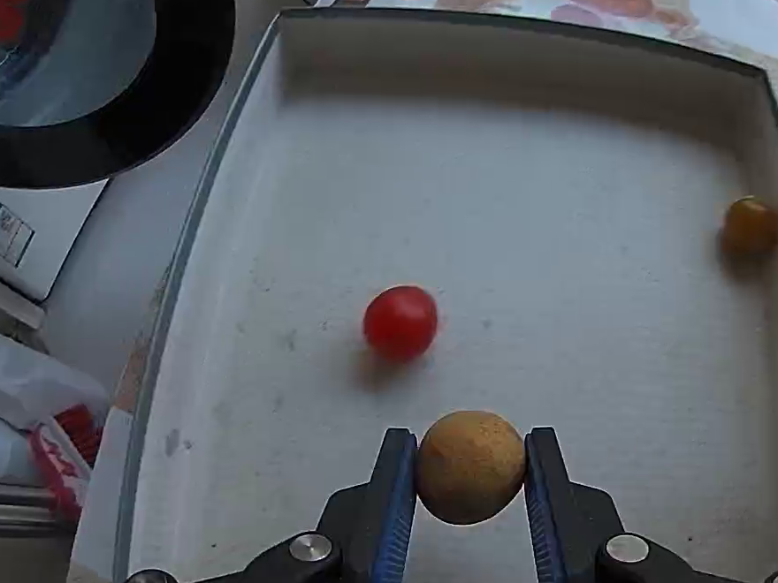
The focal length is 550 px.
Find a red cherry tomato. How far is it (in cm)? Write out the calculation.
Location: (400, 320)
Opposite edges: (363, 323), (437, 323)
Apparent size = 437 − 363 = 74 px
True size ≈ 2.2 cm
Distance = focal length × true size / apparent size = 550 × 2.2 / 74 = 16.4 cm
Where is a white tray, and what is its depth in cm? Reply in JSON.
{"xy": [552, 177], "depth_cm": 20.2}
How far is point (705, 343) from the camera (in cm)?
18.1
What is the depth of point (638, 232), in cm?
19.6
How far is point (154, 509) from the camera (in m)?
0.133
